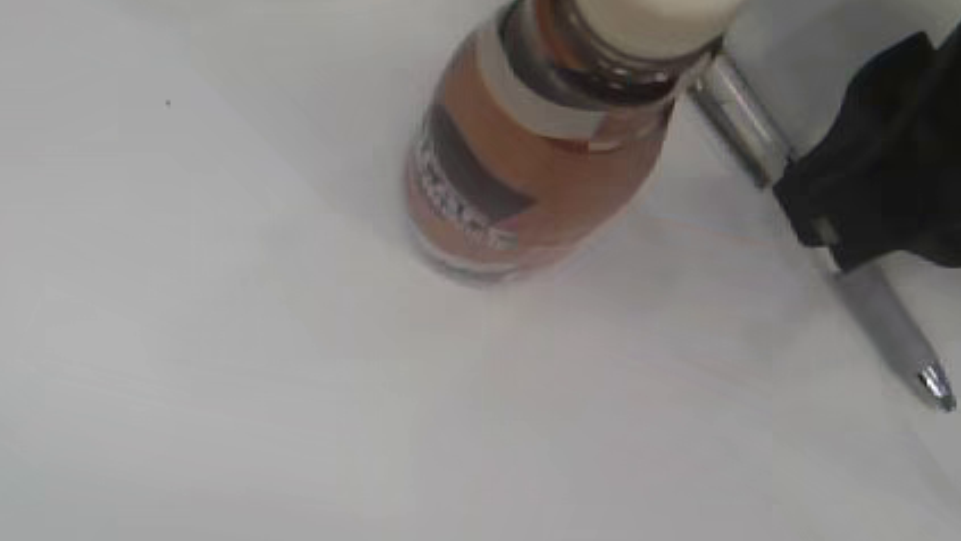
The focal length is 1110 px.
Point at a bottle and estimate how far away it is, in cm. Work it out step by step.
Pixel: (541, 137)
Edge pixels: (484, 25), (667, 131)
Size in the image = √((667 - 484)² + (131 - 25)²) = 211 px
Physical size ≈ 4.7 cm
Depth = focal length · physical size / size in the image = 1110 · 4.7 / 211 = 24.7 cm
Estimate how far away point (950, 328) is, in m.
0.36
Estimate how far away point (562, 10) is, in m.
0.21
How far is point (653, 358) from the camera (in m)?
0.35
